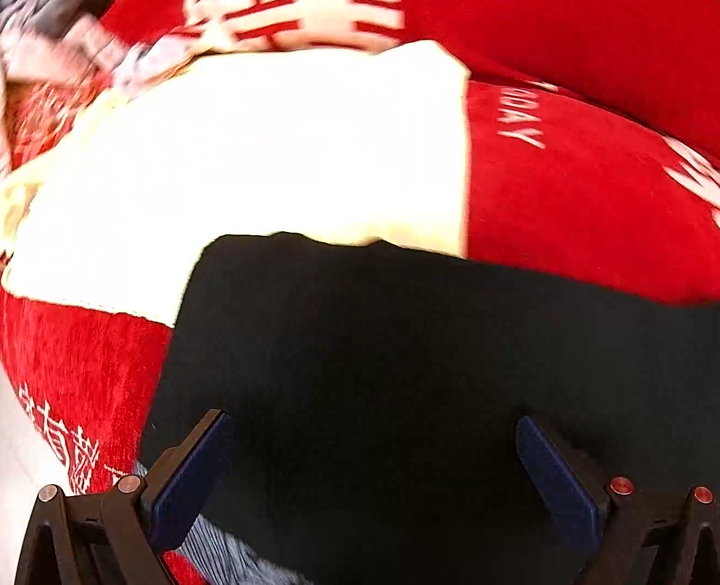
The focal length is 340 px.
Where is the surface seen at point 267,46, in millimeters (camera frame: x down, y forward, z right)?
(-329, 347, -126)

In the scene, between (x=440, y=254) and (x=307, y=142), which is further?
(x=307, y=142)

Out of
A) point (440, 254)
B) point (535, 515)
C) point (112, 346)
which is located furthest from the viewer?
point (112, 346)

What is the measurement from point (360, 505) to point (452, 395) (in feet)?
0.169

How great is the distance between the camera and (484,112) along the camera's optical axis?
0.259 metres

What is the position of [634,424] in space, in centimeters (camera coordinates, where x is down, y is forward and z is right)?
(5.1, 9.3, 10.9)

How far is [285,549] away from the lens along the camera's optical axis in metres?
0.097

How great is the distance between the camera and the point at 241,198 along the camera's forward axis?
0.668ft

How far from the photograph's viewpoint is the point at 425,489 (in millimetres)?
100

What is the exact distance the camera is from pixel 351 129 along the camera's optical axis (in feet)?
0.767

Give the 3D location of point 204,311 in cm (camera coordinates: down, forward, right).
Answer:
(0.8, 15.1, -7.6)

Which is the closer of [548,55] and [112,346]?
[112,346]

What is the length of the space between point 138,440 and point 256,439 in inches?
3.34

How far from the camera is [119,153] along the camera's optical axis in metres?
0.256

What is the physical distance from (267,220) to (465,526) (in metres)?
0.185

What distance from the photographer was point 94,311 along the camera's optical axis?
0.579ft

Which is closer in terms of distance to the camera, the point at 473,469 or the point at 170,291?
the point at 473,469

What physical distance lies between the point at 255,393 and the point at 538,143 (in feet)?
0.848

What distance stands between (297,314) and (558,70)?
1.186 feet

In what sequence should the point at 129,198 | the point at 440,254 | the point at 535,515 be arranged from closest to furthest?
the point at 535,515 < the point at 440,254 < the point at 129,198

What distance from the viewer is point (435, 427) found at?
0.109 meters

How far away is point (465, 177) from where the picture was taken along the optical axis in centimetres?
20.1

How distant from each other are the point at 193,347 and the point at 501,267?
14.3 cm
